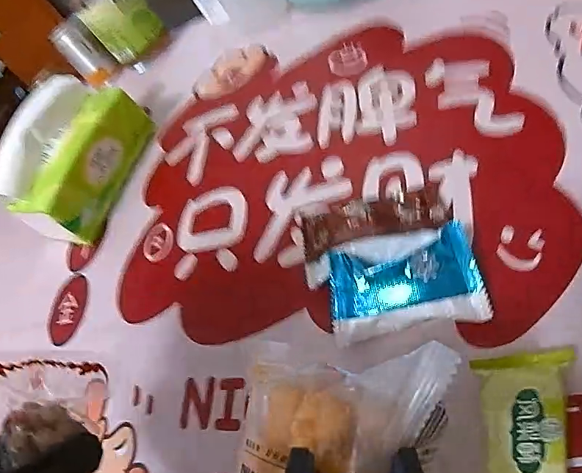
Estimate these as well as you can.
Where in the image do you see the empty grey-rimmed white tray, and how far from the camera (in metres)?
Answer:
not visible
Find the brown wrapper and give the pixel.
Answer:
(373, 220)
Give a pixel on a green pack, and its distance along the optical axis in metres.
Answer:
(527, 426), 0.160 meters
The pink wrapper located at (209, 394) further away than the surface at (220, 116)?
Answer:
can't see any pink wrapper
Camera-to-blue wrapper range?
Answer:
0.214 meters
